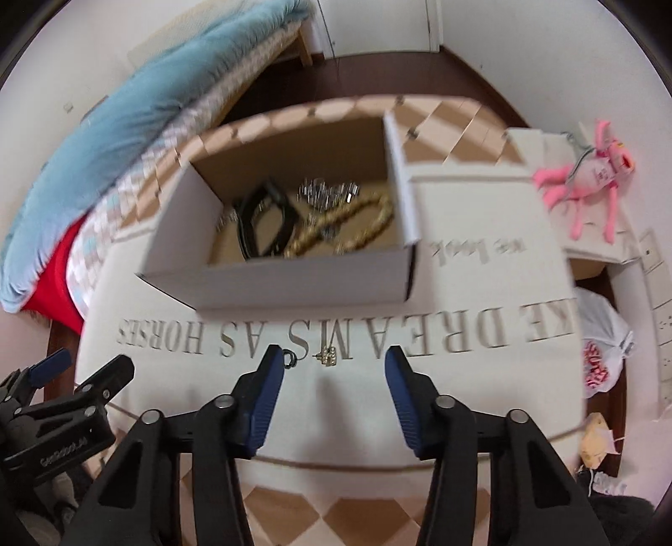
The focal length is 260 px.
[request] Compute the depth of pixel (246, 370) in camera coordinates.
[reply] Estimated at 17.5cm.
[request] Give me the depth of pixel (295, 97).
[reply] 122.4cm or so.
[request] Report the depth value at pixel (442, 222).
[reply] It's about 19.0cm away.
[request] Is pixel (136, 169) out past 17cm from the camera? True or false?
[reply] true
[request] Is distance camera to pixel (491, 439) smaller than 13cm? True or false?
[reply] true
